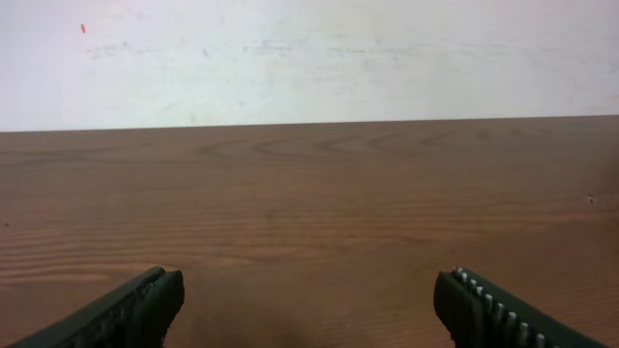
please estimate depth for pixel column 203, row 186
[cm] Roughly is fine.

~43 centimetres

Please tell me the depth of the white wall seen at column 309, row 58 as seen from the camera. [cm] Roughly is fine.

~56 centimetres

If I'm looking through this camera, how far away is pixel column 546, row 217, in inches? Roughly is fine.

~16 inches

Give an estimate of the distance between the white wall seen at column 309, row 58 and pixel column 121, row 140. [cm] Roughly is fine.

~35 centimetres

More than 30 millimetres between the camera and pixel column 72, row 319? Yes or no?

yes

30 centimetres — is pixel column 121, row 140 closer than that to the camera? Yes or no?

no

